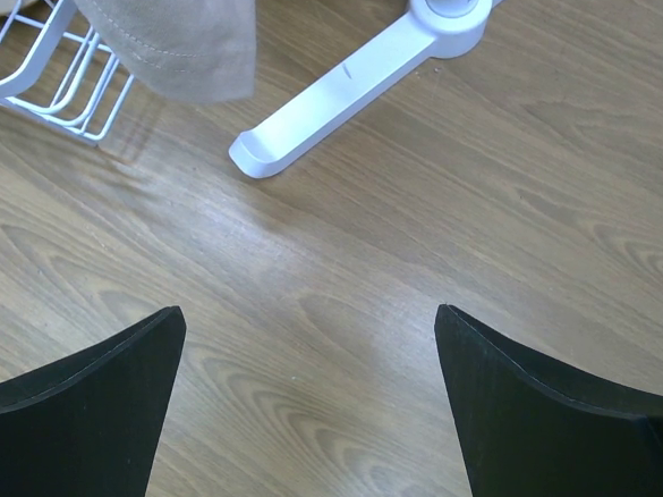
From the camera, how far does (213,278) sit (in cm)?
30.2

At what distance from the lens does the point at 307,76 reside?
328 millimetres

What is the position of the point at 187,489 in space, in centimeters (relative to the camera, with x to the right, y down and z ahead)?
(-9.2, 15.4, 27.8)

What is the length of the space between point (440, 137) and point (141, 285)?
233mm

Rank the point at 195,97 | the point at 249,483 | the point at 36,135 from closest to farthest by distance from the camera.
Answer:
the point at 195,97 < the point at 249,483 < the point at 36,135

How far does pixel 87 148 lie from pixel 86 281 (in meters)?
0.098

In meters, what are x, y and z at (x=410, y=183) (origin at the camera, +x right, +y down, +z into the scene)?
(0.055, -0.045, 0.312)

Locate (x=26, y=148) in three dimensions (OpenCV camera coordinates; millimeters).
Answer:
(-224, -74, 322)

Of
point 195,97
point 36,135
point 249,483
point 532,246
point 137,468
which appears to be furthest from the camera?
point 36,135

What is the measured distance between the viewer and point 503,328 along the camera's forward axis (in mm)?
293

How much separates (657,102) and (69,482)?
0.399m

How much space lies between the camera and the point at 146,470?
116 millimetres

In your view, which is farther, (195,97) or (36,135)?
(36,135)

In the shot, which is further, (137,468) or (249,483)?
(249,483)

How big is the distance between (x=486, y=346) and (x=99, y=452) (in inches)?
3.49

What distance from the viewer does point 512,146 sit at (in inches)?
12.45

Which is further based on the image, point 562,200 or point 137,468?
point 562,200

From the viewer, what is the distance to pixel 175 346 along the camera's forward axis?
0.140 m

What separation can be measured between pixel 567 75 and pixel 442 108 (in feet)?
0.312

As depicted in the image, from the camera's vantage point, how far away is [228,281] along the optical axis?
30.2cm

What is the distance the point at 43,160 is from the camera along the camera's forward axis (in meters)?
0.320

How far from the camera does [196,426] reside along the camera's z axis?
0.285 metres

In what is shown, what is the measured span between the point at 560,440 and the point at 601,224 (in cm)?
28.2
